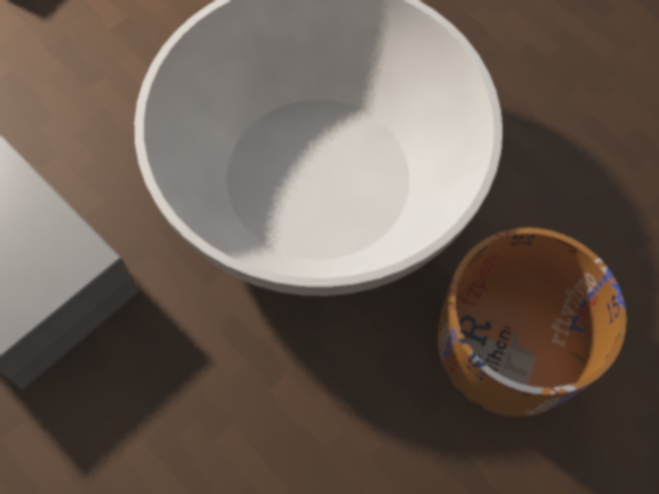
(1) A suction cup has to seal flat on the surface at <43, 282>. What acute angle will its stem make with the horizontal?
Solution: 90°
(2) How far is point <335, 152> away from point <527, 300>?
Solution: 11.9 cm
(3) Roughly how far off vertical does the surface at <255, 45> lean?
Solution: 30°
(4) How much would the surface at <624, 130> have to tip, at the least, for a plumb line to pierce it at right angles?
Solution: 0°
